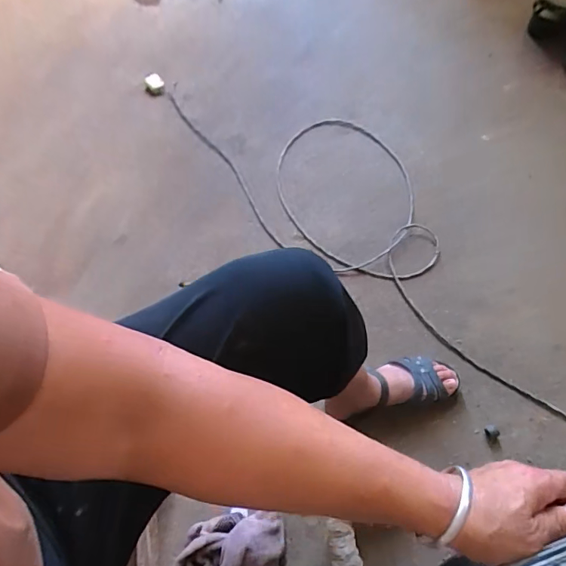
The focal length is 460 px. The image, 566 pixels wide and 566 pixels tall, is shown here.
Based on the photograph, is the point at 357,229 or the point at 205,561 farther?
the point at 357,229

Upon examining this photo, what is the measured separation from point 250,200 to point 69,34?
0.78 meters

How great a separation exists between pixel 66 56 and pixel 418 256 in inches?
44.65

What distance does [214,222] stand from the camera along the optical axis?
3.437 ft

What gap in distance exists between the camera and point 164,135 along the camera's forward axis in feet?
4.00

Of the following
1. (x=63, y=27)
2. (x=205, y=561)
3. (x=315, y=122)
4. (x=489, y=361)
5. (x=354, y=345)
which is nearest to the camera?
(x=354, y=345)

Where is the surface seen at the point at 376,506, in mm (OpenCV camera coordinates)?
(64, 152, 294)

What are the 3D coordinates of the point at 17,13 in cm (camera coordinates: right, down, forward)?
(-71.0, -72.9, 141.0)

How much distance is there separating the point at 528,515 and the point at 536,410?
0.52 m

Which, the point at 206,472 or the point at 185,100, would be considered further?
the point at 185,100

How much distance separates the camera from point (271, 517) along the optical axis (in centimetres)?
71.0

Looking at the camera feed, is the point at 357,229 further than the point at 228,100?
No

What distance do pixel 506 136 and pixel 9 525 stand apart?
3.680 ft

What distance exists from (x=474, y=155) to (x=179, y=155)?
707 mm

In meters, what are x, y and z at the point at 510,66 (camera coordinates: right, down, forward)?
(0.598, -0.567, 1.160)

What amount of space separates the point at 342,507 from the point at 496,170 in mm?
923

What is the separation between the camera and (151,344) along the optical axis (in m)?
0.28

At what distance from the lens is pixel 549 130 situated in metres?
1.01

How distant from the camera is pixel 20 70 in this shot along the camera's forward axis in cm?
142.0

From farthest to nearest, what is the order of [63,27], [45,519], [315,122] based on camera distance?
[63,27] → [315,122] → [45,519]

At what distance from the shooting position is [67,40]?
138.8 cm

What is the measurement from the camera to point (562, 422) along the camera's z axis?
716mm

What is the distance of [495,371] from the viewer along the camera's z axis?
781 millimetres
